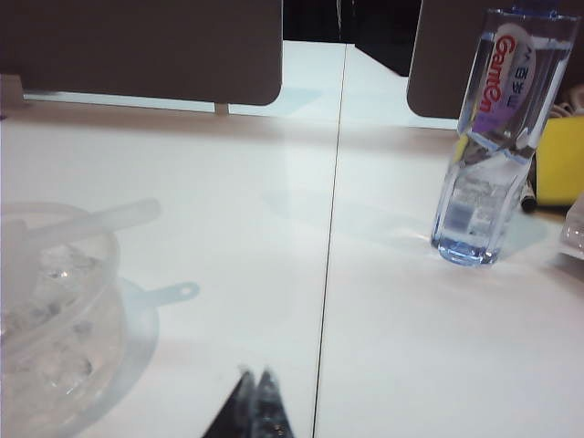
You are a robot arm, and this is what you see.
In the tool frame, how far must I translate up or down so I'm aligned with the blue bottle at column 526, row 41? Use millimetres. up 37 mm
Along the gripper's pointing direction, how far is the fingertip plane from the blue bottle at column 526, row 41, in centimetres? approximately 24 cm
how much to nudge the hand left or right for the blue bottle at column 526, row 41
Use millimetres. right 156 mm
